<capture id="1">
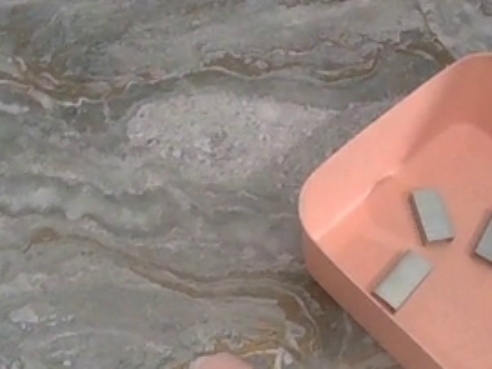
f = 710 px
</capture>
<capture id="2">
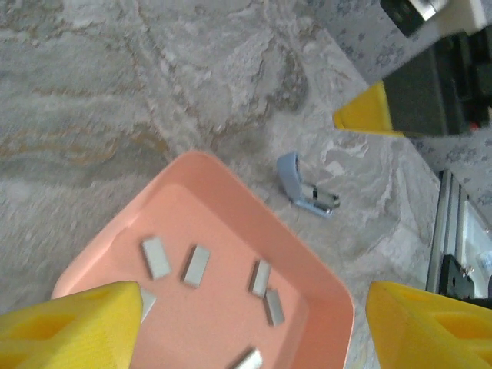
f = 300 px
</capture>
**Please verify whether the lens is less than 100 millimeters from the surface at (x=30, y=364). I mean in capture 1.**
no

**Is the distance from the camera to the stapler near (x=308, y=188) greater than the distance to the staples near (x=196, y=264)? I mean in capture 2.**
yes

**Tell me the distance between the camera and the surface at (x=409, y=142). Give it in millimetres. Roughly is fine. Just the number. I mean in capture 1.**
319

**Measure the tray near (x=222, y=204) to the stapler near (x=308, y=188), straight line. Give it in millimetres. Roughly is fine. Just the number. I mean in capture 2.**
106

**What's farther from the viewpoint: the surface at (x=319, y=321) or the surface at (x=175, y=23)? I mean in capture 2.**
surface at (x=175, y=23)

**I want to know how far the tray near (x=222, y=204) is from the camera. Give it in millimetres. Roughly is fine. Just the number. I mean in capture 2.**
231

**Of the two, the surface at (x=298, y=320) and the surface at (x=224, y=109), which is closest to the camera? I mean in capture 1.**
surface at (x=298, y=320)

